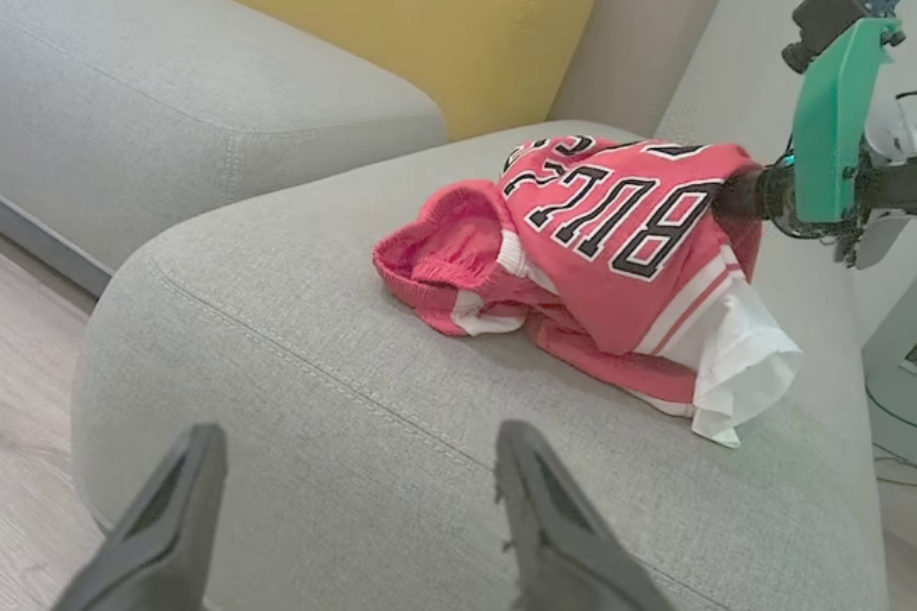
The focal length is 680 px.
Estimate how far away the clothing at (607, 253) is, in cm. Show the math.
Physical size ≈ 13.6 cm
Edge pixels: (565, 360), (652, 141)
Size in pixels = √((652 − 565)² + (360 − 141)²) = 236 px
Distance = focal length × physical size / size in pixels = 680 × 13.6 / 236 = 39.2 cm
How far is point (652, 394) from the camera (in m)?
0.402
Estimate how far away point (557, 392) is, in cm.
40.5
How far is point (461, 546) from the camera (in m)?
0.369
